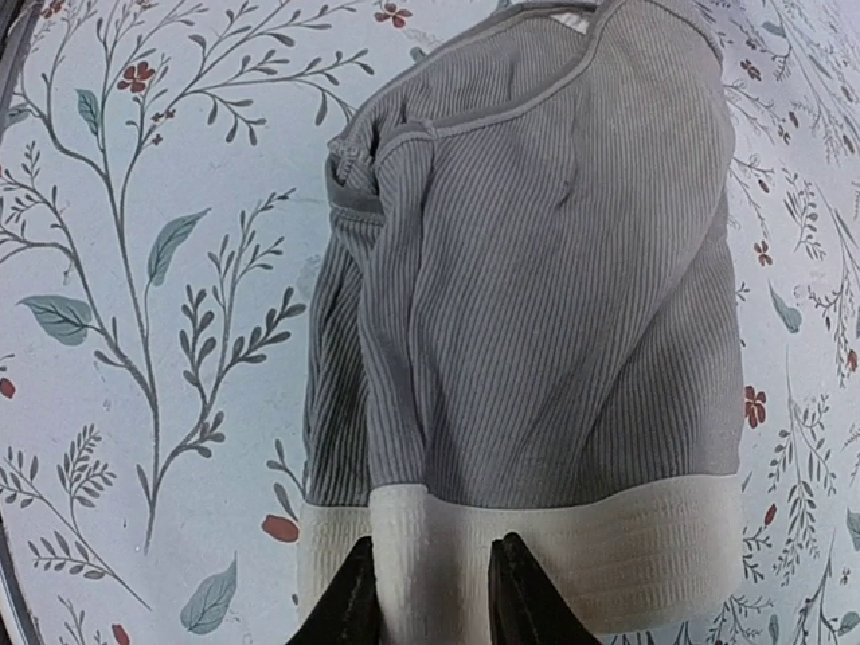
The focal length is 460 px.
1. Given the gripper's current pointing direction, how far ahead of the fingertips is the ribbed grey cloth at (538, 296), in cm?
5.2
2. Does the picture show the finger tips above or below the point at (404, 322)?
below
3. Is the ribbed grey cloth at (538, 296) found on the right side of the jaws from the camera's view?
yes
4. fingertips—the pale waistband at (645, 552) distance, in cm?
5.6
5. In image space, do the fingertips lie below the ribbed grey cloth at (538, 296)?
yes
